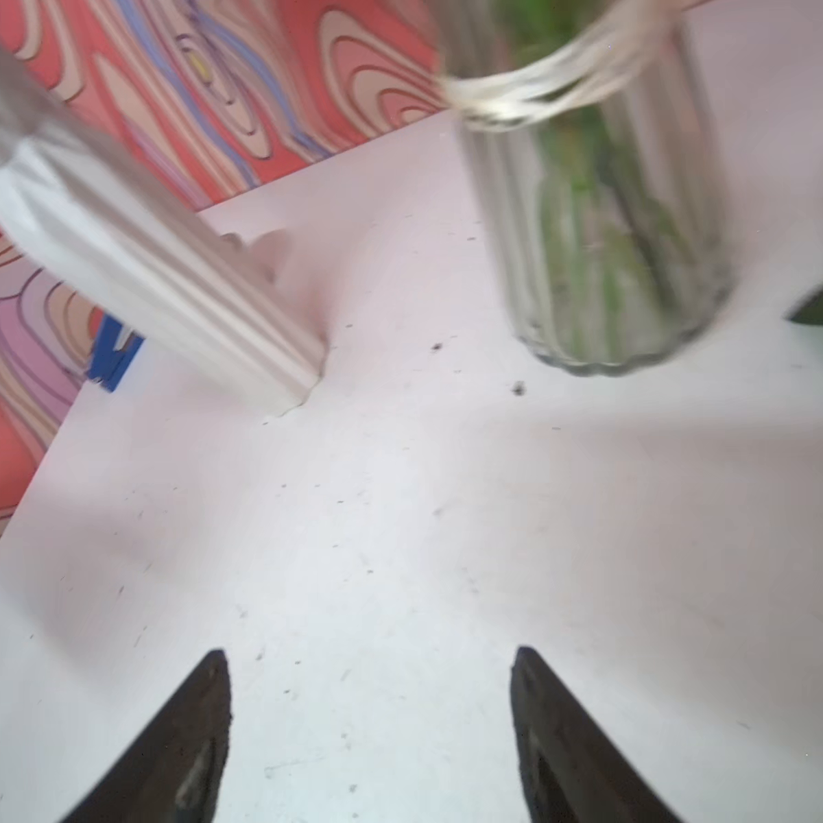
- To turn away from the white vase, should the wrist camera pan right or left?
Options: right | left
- right
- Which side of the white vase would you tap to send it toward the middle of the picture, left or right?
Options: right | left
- left
